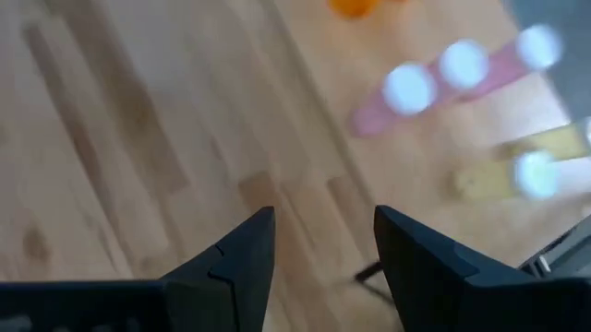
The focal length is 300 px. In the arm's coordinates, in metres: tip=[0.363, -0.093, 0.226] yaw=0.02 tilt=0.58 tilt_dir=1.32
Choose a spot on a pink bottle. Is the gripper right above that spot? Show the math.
Pink bottle: pixel (419, 87)
Where the gripper would land: (276, 224)
Error right in the picture ≈ 0.056 m
Error up in the picture ≈ 0.069 m
Picture right, in the arm's axes = (cos(yaw), sin(yaw)) = (cos(0.02), sin(0.02)) = (1.000, 0.020)
Picture up, in the arm's axes = (-sin(yaw), cos(yaw)) = (-0.020, 1.000)
Move = error right × picture right + error up × picture up = 0.056 × (1.000, 0.020) + 0.069 × (-0.020, 1.000) = (0.055, 0.070) m
New position = tip + move = (0.363, -0.093) + (0.055, 0.070) = (0.418, -0.023) m
Distance to move = √(0.055² + 0.070²) = 0.089 m
Lined up (within 0.02 m)? 0.089 ≥ 0.02, so no
